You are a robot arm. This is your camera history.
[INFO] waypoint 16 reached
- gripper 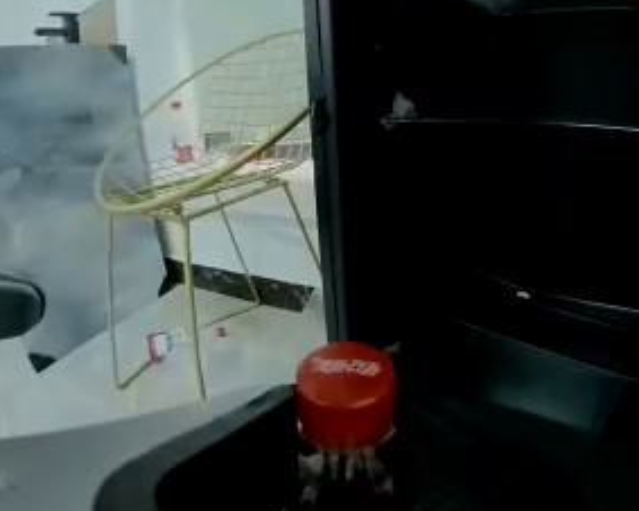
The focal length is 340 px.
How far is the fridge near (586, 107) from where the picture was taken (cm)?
33.0
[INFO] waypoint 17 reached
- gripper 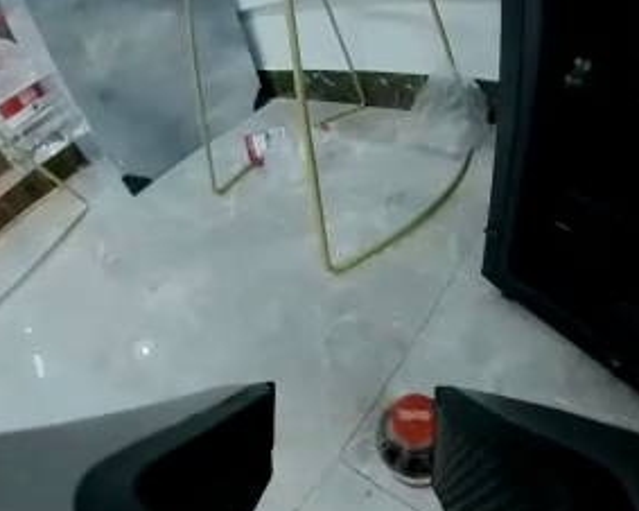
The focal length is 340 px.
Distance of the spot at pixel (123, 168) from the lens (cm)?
78.0
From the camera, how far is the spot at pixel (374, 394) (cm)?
35.2
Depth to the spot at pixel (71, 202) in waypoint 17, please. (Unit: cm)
91.9
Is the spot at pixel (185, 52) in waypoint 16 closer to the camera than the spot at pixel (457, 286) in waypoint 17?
no
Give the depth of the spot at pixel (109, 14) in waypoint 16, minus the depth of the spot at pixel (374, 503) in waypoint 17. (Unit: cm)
57.6
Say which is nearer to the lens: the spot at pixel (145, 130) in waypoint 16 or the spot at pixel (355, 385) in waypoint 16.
spot at pixel (355, 385) in waypoint 16
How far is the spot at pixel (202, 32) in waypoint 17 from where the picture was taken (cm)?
78.5
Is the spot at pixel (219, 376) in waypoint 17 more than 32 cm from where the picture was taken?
yes
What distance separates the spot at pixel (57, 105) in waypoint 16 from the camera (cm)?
73.0
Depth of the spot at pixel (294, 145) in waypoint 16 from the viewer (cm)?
103.8
